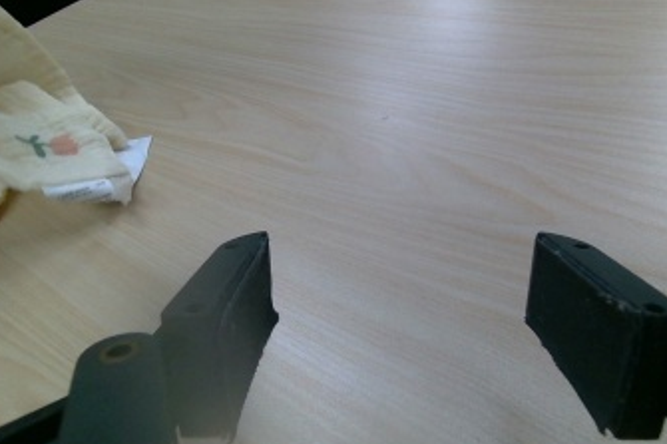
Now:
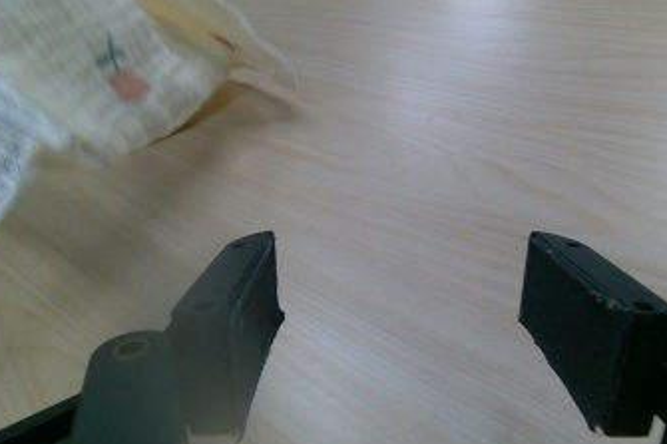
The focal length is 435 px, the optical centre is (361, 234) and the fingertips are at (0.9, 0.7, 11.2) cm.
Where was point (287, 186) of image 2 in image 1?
[242, 188]
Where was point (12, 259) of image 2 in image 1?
out of view
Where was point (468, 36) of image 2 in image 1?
[421, 37]
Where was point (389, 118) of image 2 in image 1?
[341, 118]
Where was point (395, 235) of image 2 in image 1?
[349, 234]
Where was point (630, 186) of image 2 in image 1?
[581, 180]
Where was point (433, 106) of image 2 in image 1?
[385, 106]
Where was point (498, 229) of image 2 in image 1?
[453, 225]
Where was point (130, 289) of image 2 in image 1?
[85, 297]
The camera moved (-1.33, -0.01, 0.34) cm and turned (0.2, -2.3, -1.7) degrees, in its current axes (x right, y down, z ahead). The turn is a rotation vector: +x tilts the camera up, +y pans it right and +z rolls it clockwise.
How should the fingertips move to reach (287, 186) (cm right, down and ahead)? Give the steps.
Match in image 1: (242, 188)
Lens distortion: small
Without the rotation = (242, 188) rotated by (-0.2, 2.3, 1.7) degrees = (262, 187)
Shift in x = 262 - 287 = -25 px
Pixels from centre = 262 - 361 = -99 px
Depth = (focal length × move right - pixels from centre × move ahead) / shift = (435 × (-1.33) - (-99) × 0.34) / (-25) = (-578.55 - (-33.66)) / (-25) = -544.89 / (-25) = 21.8 cm
Right of the camera = (x - centre x) × depth / focal length = (287 - 361) × 21.8 / 435 = -3.7 cm
Down from the camera = (y - centre y) × depth / focal length = (186 - 234) × 21.8 / 435 = -2.4 cm
Offset = (right, down, depth) - fingertips = (-3.7, -2.4, 21.8) - (0.9, 0.7, 11.2) = (-4.6, -3.1, 10.6) cm
Between the fingers? no
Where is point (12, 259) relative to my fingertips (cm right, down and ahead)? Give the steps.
Match in image 1: out of view, so can't triangulate
Estimated depth ≈ 23.2 cm
Right of the camera ≈ -18.8 cm
Down from the camera ≈ 1.4 cm
Offset = (right, down, depth) - fingertips = (-18.8, 1.4, 23.2) - (0.9, 0.7, 11.2) = (-19.7, 0.7, 12.0) cm
Between the fingers? no
